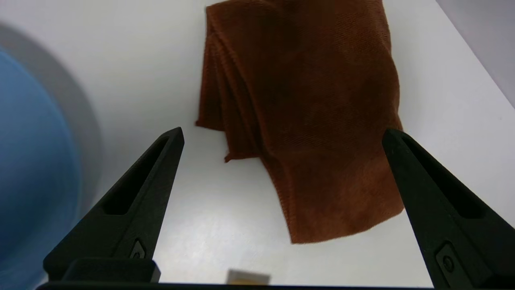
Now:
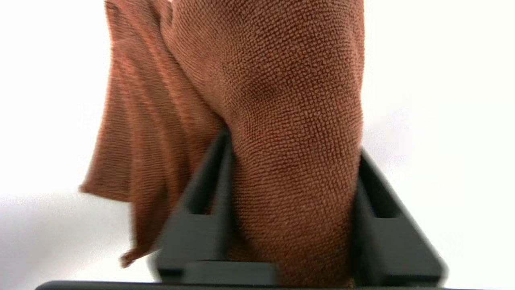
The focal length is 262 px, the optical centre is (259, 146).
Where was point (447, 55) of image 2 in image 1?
[440, 48]
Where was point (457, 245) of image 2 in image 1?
hidden
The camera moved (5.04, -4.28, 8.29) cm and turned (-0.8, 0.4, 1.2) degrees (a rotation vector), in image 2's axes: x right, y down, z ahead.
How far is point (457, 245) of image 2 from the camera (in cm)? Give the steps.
Same point in image 1: hidden, so can't triangulate
Estimated depth ~ 16.8 cm
